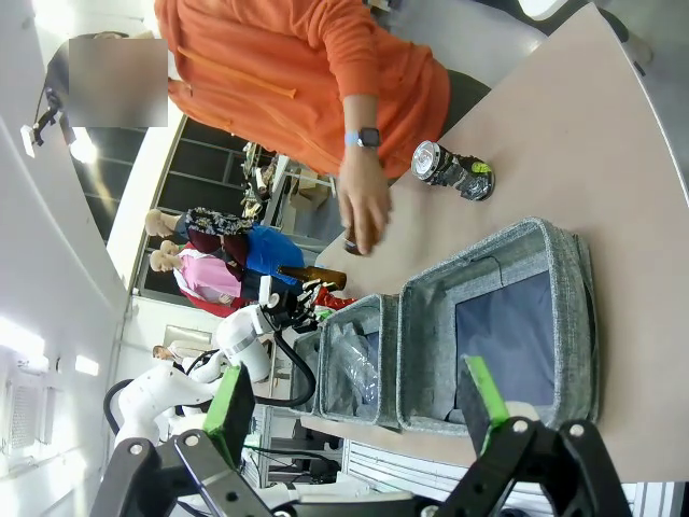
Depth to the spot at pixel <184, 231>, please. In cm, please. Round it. 228 cm
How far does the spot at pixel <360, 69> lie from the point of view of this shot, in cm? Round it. 62 cm
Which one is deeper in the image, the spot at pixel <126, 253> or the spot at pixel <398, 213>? the spot at pixel <126, 253>
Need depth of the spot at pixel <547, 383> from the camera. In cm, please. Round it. 39 cm
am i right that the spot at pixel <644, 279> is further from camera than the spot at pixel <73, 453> no
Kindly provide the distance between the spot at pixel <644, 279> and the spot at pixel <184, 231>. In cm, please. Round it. 237 cm
